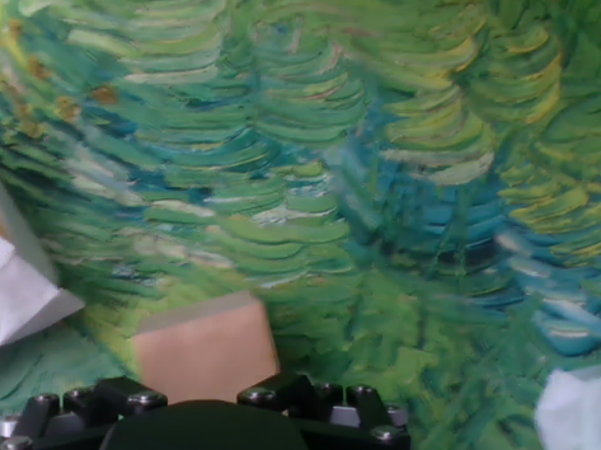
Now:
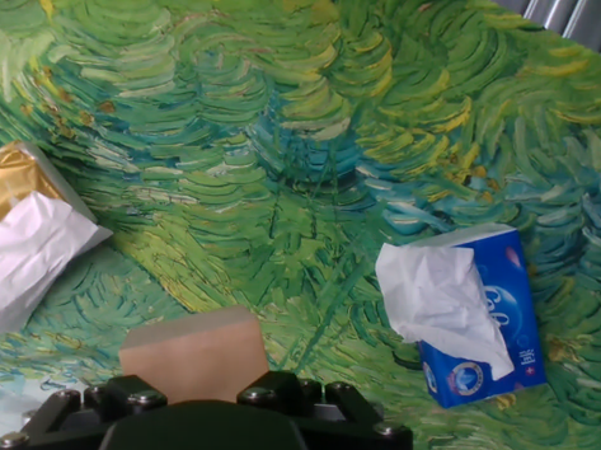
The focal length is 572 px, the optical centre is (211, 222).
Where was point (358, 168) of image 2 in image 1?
[501, 237]
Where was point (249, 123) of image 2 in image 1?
[331, 146]
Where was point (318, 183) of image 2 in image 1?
[434, 256]
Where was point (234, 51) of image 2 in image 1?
[318, 29]
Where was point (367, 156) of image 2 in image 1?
[516, 220]
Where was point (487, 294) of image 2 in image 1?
out of view
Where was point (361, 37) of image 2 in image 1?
[516, 31]
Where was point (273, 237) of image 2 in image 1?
[353, 338]
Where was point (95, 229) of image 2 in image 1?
[53, 295]
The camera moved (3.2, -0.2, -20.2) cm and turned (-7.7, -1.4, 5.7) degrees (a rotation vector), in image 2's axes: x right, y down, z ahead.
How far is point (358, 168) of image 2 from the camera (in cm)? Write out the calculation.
Same point in image 1: (501, 237)
Lens distortion: small
With the camera's turn undone = (501, 237) rotated by (7.7, 1.4, -5.7) degrees = (518, 129)
Parallax in x = 518 − 358 = 160 px
Pixels from centre = 518 − 211 = 307 px
Depth = (focal length × move right − pixels from centre × move ahead) ÷ parallax = (572 × 3.2 − 307 × (-20.2)) ÷ 160 = (1830.4 − (-6201.4)) ÷ 160 = 8031.8 ÷ 160 = 50.2 cm
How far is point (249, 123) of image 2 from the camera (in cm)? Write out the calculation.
Same point in image 1: (331, 146)
Lens distortion: small
With the camera's turn undone = (331, 146) rotated by (7.7, 1.4, -5.7) degrees = (337, 53)
Parallax in x = 337 − 249 = 88 px
Pixels from centre = 337 − 211 = 126 px
Depth = (focal length × move right − pixels from centre × move ahead) ÷ parallax = (572 × 3.2 − 126 × (-20.2)) ÷ 88 = (1830.4 − (-2545.2)) ÷ 88 = 4375.6 ÷ 88 = 49.7 cm
